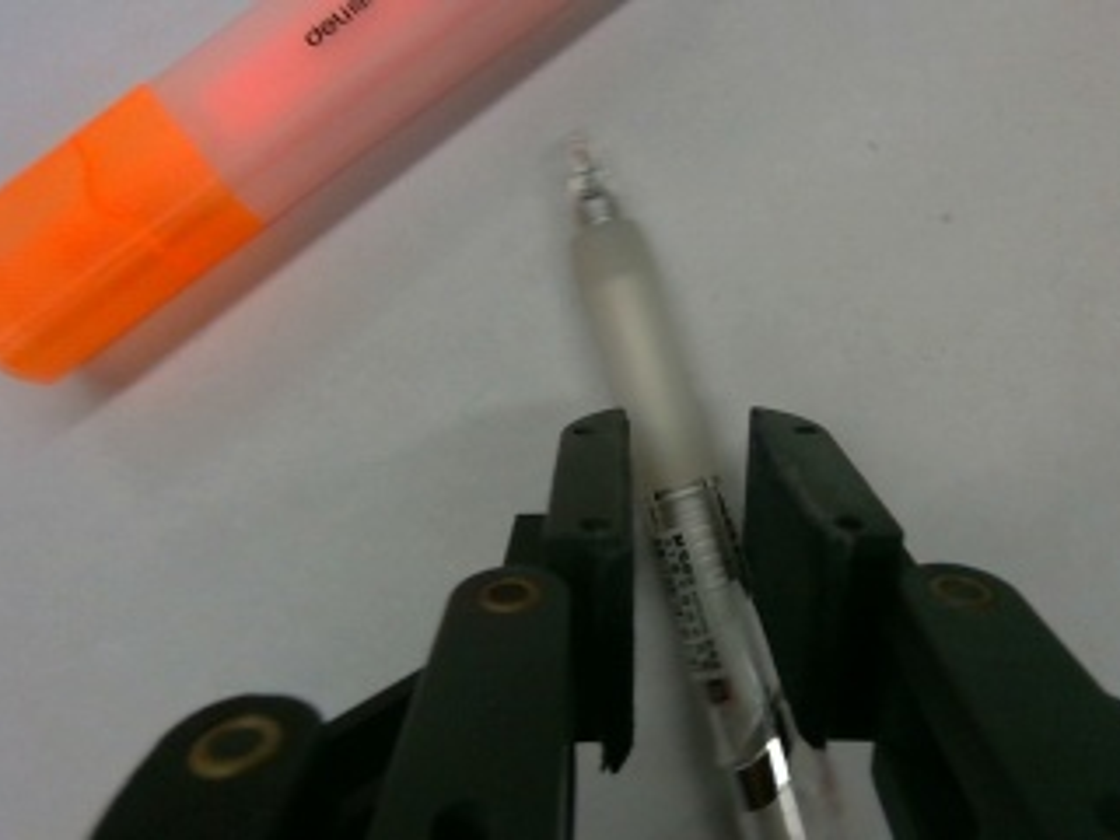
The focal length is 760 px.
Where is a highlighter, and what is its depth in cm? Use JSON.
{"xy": [57, 264], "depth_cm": 10.4}
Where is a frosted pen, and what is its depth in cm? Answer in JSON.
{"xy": [722, 638], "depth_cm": 9.1}
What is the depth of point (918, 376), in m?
0.12
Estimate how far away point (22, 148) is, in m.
0.12
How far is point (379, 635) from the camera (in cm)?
11.2
